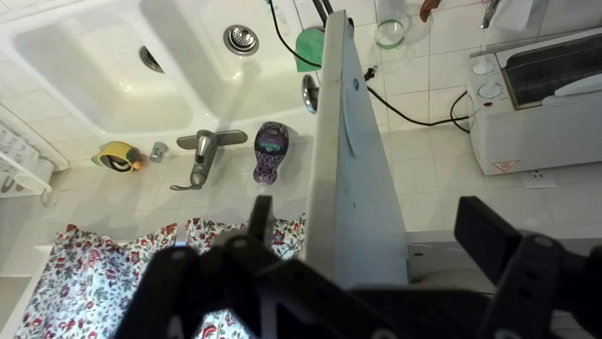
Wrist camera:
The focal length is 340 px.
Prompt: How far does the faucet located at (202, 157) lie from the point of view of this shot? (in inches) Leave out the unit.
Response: 36.2

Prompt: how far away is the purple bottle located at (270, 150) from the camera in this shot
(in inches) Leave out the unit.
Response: 39.4

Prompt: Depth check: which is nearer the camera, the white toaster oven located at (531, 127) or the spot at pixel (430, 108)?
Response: white toaster oven located at (531, 127)

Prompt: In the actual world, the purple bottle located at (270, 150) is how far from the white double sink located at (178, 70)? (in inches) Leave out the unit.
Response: 13.5

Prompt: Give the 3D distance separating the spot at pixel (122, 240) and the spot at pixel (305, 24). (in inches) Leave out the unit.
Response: 34.1

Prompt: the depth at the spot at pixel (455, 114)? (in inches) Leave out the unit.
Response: 38.1

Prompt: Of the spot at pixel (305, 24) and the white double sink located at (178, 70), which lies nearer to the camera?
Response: spot at pixel (305, 24)

